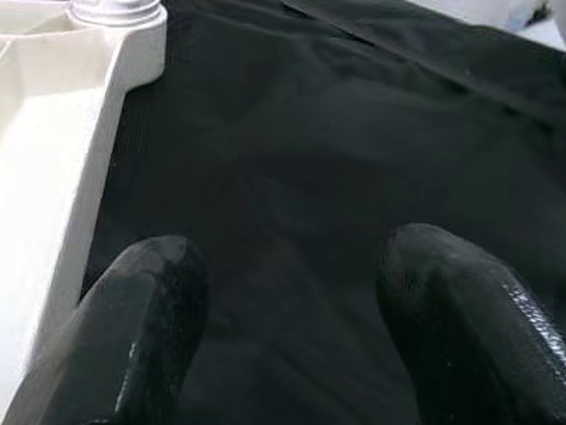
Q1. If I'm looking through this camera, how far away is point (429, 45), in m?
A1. 0.392 m

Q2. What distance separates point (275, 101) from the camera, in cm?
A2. 30.5 cm

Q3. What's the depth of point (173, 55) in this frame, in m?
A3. 0.336 m

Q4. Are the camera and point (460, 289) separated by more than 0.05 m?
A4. yes

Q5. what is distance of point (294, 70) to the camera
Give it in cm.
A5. 33.6 cm

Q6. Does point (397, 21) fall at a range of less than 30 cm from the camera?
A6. no

